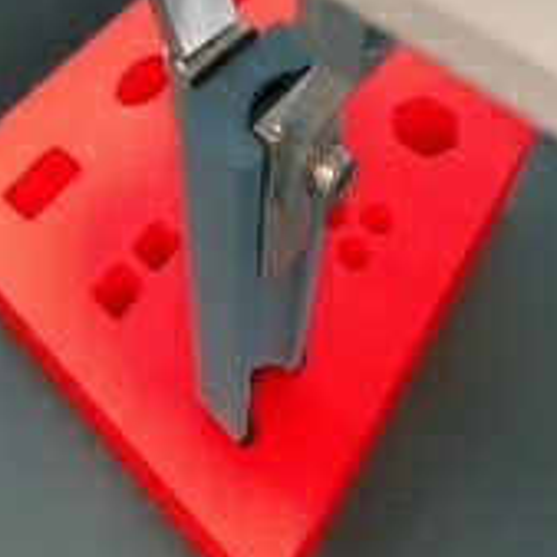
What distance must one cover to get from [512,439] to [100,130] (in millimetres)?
235

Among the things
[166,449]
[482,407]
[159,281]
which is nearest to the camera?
[166,449]

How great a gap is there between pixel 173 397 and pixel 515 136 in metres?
0.197

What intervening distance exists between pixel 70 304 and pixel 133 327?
3.0cm

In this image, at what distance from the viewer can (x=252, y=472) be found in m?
0.186

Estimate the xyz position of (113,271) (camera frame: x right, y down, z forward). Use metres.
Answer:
(-0.074, -0.002, 0.227)

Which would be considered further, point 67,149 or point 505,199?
point 505,199

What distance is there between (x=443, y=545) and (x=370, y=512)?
32 millimetres

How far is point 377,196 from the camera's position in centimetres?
25.1

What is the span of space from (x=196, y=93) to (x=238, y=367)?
0.069m

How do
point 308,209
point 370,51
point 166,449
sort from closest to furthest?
point 370,51, point 308,209, point 166,449

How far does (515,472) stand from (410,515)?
0.052 m

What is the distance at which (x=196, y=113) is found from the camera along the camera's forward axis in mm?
121

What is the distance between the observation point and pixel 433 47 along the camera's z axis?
2.86 inches

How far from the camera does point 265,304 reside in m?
0.171

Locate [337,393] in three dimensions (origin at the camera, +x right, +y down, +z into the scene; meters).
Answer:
(0.023, 0.034, 0.202)

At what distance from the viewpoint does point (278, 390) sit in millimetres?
202

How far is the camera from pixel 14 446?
0.235 metres

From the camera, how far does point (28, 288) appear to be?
219 millimetres

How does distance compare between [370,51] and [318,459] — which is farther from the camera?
[318,459]

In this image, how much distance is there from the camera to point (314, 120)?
11.4 cm

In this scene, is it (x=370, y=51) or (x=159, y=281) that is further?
(x=159, y=281)

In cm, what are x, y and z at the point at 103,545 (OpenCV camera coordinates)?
(-7.8, 8.9, 21.6)
